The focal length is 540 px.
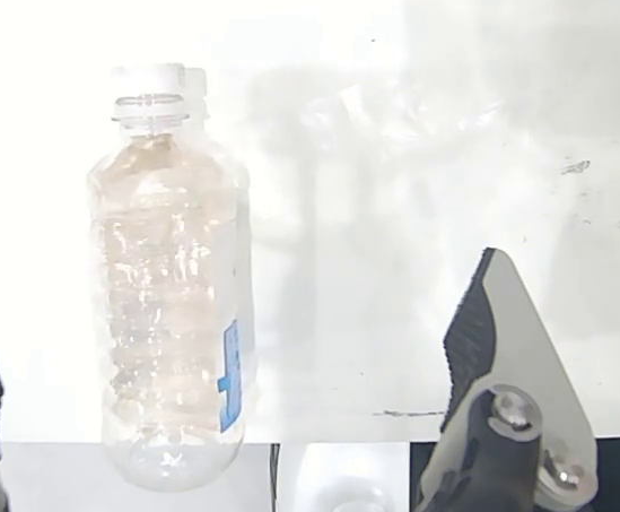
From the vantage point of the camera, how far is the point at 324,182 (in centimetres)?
25.9

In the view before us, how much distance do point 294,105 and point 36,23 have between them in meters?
0.123

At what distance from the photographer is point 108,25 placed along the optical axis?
0.737 ft

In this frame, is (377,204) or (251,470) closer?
(377,204)

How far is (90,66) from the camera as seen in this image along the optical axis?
228mm

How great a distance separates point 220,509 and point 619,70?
103.3cm

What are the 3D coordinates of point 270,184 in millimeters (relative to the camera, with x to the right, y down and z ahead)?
(-19, -34, 256)

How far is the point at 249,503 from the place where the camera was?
1056mm

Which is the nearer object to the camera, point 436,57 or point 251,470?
point 436,57

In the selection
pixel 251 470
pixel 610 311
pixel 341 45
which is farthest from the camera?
pixel 251 470

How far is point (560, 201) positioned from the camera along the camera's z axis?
0.905ft

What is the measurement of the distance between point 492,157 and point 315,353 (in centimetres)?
12.7

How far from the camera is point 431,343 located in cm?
29.2

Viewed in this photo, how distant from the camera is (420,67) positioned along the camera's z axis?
24.8 cm

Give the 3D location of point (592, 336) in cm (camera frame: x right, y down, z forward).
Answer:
(14.2, 4.0, 30.1)

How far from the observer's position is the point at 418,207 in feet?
0.880

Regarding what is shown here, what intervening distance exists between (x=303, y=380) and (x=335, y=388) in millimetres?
18

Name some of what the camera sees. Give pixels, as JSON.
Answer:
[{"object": "clear plastic bottle", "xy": [172, 303]}]
